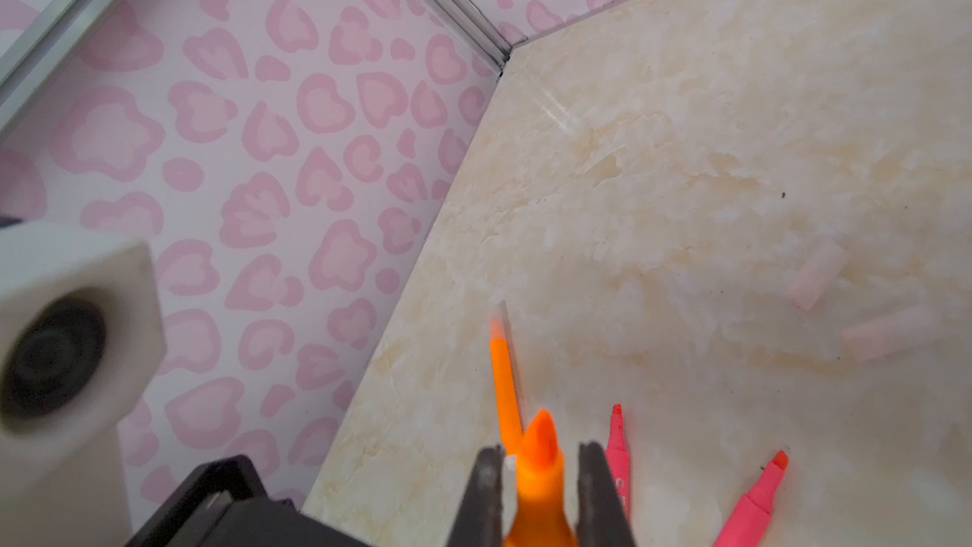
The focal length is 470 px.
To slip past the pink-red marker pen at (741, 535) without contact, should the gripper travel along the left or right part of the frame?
Left
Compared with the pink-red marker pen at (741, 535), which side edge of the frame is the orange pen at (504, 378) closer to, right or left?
Left
